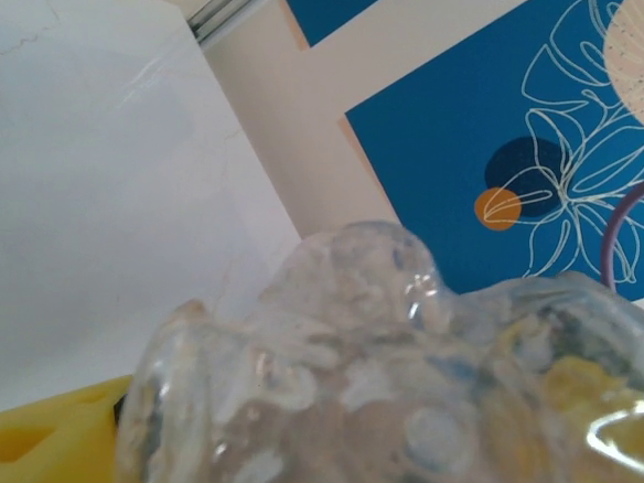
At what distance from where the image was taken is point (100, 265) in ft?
1.08

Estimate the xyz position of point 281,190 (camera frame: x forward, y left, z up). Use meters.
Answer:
(0.710, 0.066, 0.084)

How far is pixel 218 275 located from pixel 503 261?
0.40m

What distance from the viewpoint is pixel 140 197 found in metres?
0.40

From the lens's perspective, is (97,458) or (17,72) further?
(17,72)

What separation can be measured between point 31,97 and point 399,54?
46.0 centimetres

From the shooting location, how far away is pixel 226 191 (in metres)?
0.52

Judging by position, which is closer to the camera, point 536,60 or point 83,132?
point 83,132

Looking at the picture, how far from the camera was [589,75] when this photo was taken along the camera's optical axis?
539mm

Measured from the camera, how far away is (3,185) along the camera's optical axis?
0.29 meters

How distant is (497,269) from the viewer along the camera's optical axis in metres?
0.62

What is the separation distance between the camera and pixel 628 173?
21.49 inches

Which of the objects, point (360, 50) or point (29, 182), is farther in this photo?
point (360, 50)

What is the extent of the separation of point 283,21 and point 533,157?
0.41 m

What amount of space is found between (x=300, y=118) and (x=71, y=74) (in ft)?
1.15

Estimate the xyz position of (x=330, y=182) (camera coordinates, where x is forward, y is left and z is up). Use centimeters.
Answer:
(68.0, -1.3, 9.3)

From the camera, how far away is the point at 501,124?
1.916 ft
